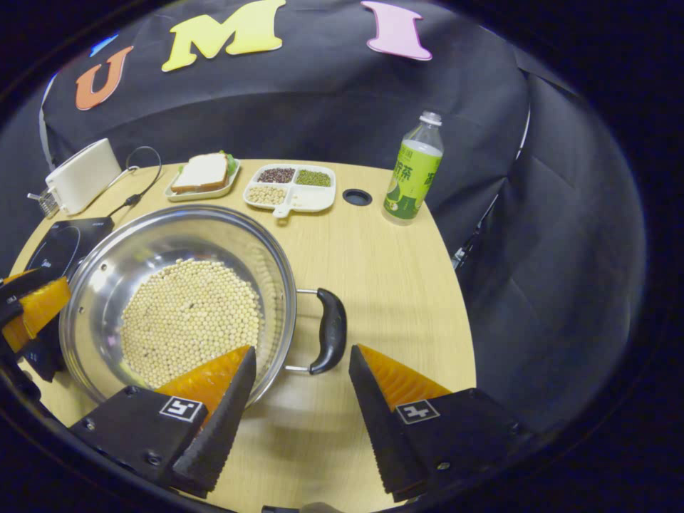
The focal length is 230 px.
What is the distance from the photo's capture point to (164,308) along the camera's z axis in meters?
0.22

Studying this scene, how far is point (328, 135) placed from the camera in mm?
563

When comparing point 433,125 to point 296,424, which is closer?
point 296,424

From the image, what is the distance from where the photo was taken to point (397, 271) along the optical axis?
312 mm

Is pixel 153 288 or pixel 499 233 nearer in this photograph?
pixel 153 288

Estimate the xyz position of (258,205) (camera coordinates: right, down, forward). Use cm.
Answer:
(-13.6, -9.8, 35.6)

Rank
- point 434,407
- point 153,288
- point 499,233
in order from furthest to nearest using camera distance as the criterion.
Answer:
point 499,233 → point 153,288 → point 434,407

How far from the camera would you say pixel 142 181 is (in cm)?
40.4

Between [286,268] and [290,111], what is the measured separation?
0.55m

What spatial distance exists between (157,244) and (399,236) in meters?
0.36

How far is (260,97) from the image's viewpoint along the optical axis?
446mm

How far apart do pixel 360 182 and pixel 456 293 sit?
32.0cm

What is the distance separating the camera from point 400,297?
0.929 ft

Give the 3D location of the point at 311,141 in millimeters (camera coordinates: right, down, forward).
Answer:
(-73, -373, 575)

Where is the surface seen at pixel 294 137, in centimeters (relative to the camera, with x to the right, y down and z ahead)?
(-12.0, -38.4, 56.2)

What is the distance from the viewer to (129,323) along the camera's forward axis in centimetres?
18.4

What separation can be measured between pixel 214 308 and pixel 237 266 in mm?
69

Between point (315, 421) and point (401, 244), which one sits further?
point (401, 244)

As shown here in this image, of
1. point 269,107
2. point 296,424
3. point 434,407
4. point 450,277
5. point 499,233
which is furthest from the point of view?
point 499,233

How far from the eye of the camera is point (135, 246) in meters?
0.21

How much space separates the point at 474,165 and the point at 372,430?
79.3 centimetres

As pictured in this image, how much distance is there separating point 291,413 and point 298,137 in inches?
26.95

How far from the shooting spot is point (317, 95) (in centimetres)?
45.8
